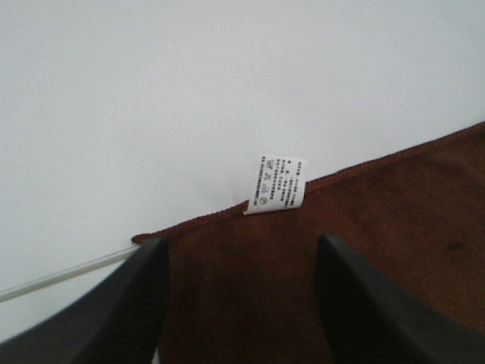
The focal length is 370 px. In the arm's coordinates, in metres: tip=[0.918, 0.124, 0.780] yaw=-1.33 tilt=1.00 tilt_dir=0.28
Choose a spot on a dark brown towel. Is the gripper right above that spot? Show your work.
Dark brown towel: pixel (408, 208)
Going straight down, the gripper lands at: (245, 316)
Offset right in the image ≈ 0.089 m
Offset up in the image ≈ 0.056 m
Image right, in the arm's axes = (cos(yaw), sin(yaw)) = (cos(-1.33), sin(-1.33)) = (0.238, -0.971)
Image up, in the arm's axes = (-sin(yaw), cos(yaw)) = (0.971, 0.238)
Move = offset right * image right + offset up * image up = 0.089 * (0.238, -0.971) + 0.056 * (0.971, 0.238) = (0.076, -0.073) m
Target = tip + move = (0.918, 0.124) + (0.076, -0.073) = (0.994, 0.051) m
Distance to move = sqrt(0.076^2 + (-0.073)^2) = 0.105 m
Lined up (within 0.02 m)? 0.105 >= 0.02, so no
